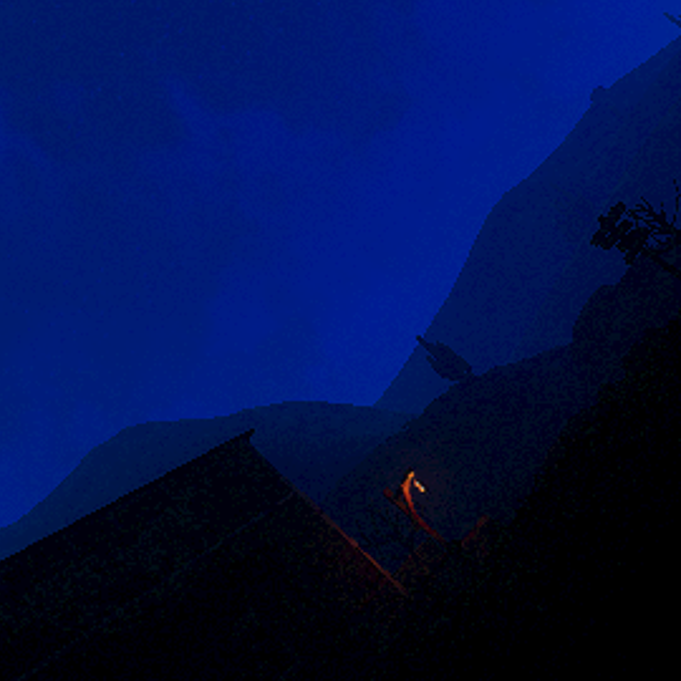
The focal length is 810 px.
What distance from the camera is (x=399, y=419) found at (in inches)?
2618

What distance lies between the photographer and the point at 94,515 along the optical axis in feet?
64.7

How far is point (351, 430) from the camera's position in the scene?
6292 cm

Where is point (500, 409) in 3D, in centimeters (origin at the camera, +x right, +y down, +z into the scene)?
(824, 346, 4052)

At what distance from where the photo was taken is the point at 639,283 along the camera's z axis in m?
34.5

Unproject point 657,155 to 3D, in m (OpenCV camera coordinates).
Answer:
(27.71, -16.07, 65.45)

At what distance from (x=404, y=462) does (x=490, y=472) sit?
458 cm

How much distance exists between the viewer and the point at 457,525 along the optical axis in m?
36.3

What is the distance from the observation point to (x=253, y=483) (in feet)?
73.9

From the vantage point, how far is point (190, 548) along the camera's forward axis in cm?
2030

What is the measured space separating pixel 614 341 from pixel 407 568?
16.0 metres

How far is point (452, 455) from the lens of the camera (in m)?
38.9

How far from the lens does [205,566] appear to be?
20083 millimetres

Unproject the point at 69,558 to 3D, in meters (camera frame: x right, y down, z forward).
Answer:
(-5.19, 4.30, 19.03)
